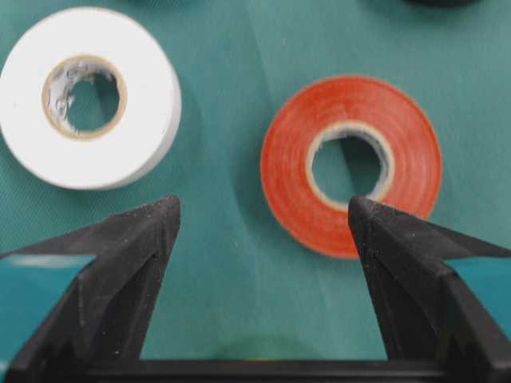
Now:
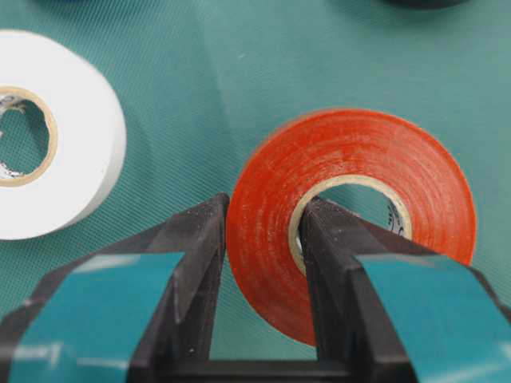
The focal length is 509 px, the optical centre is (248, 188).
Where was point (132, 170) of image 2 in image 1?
[185, 135]
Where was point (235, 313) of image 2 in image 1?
[270, 265]
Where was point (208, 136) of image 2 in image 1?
[253, 108]
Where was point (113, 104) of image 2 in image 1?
[174, 76]
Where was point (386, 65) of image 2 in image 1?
[407, 53]
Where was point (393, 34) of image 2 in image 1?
[413, 28]
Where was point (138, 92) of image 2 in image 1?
[194, 69]
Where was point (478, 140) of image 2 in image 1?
[485, 120]
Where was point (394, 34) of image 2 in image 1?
[414, 28]
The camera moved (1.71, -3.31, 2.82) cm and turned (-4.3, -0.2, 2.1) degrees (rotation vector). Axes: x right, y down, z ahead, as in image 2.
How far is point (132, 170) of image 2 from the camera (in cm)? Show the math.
In image 1: (185, 135)
Lens distortion: small
With the camera's turn undone = (185, 135) rotated by (4.3, 0.2, -2.1) degrees = (184, 98)
Shift in y = 98 - 170 = -72 px
Pixels from centre = 98 - 188 = -90 px
Depth = (focal length × move down - pixels from centre × move ahead) / shift = (509 × (-3.31) - (-90) × 2.82) / (-72) = (-1684.79 - (-253.8)) / (-72) = -1430.99 / (-72) = 19.9 cm
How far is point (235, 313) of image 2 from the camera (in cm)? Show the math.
In image 1: (270, 265)
Lens distortion: small
With the camera's turn undone = (270, 265) rotated by (4.3, 0.2, -2.1) degrees = (274, 225)
Shift in y = 225 - 313 = -88 px
Pixels from centre = 225 - 188 = 37 px
Depth = (focal length × move down - pixels from centre × move ahead) / shift = (509 × (-3.31) - 37 × 2.82) / (-88) = (-1684.79 - 104.34) / (-88) = -1789.13 / (-88) = 20.3 cm
